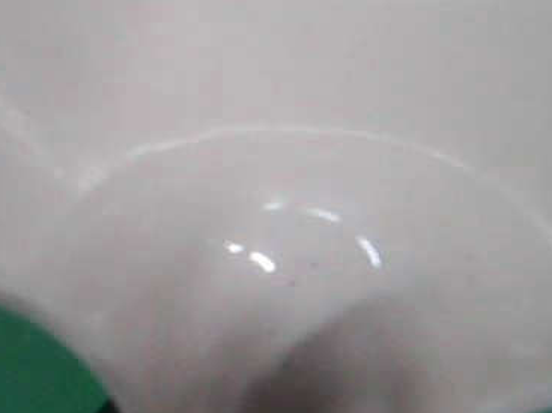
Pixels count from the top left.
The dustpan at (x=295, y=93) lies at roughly 11.9 centimetres from the camera.
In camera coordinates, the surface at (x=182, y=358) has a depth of 10.0 centimetres.
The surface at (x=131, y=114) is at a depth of 11.6 centimetres.
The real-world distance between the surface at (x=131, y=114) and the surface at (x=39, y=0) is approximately 2.3 centimetres.
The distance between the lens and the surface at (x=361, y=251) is 11.0 centimetres.
